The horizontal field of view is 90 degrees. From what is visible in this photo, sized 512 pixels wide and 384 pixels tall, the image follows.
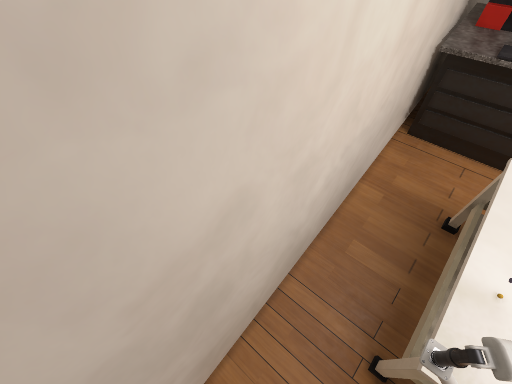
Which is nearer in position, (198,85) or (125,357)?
(198,85)

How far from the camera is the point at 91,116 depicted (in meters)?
0.336

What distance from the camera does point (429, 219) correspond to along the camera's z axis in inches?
84.78

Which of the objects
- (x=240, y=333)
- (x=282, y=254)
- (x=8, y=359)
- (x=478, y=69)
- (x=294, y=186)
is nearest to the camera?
(x=8, y=359)

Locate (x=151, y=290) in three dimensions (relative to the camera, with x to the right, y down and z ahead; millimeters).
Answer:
(-265, 250, 650)

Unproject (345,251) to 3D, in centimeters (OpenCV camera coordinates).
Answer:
(72.1, 47.9, 206.7)

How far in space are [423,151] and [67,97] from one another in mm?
2969

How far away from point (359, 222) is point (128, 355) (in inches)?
76.39

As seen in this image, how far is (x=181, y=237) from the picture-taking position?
635mm

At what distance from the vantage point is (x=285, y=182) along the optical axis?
39.07 inches

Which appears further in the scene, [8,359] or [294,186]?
[294,186]

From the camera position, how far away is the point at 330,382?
5.263 feet

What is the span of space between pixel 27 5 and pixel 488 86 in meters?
2.748

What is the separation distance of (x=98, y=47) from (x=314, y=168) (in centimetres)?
99.6

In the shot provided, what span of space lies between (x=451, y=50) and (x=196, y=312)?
249.2 centimetres

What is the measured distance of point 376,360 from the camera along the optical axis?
62.86 inches

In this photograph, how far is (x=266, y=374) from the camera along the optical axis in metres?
1.658

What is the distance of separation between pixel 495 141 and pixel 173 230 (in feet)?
9.270

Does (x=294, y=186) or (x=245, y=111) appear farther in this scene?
(x=294, y=186)

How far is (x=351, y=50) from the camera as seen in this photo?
85.4 centimetres

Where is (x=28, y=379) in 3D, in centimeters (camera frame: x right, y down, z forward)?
(-42.6, 35.1, 48.1)

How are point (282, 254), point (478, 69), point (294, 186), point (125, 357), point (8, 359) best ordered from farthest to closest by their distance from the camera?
point (478, 69) → point (282, 254) → point (294, 186) → point (125, 357) → point (8, 359)

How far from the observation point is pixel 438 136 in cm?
252.1
